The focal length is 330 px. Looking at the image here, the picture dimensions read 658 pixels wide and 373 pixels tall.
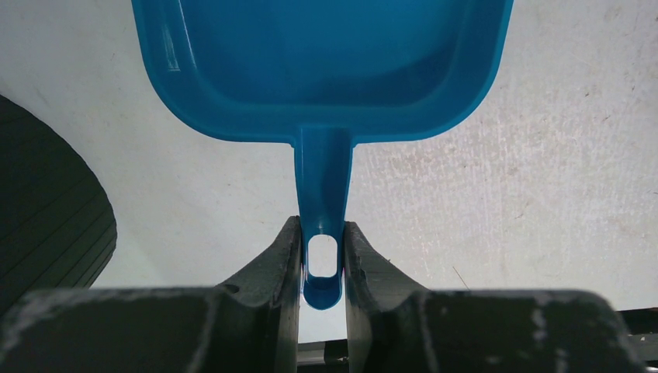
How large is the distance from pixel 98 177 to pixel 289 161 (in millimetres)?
138

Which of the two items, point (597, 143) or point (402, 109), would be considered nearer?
point (402, 109)

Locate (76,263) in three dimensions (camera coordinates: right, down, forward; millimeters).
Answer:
(-163, 48, 211)

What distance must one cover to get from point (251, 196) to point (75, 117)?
120 millimetres

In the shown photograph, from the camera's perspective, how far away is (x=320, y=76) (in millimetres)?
132

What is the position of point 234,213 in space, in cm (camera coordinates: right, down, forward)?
(-6.9, 1.8, 24.0)

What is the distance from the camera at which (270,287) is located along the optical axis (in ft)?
0.246

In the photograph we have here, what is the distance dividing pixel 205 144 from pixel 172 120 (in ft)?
0.077

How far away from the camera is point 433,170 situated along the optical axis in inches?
8.24

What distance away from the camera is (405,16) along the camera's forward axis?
0.123 meters

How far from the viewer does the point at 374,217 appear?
0.232 meters

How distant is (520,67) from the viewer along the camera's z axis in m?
0.174

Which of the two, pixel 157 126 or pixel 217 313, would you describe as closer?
pixel 217 313

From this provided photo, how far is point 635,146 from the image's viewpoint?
19.1 cm

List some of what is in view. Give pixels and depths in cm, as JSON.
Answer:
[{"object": "blue dustpan", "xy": [322, 62], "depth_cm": 13.0}, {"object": "black bucket", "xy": [46, 210], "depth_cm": 19.3}]

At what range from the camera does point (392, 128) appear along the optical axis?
0.412ft

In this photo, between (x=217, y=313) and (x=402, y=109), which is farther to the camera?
(x=402, y=109)

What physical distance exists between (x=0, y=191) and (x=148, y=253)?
111 mm
